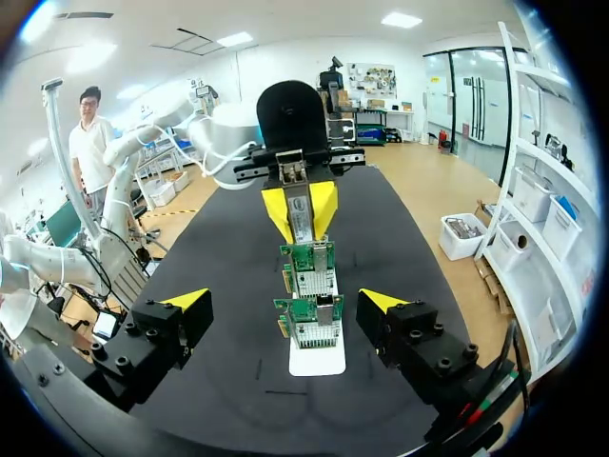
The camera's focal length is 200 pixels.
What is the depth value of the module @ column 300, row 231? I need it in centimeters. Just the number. 12.8
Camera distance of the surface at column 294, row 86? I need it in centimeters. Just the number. 16.3
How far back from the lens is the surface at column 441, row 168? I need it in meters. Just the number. 2.361
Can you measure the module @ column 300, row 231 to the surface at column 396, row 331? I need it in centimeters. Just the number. 8.3
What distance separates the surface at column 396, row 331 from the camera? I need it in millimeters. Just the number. 62
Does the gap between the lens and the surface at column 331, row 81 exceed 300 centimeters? no
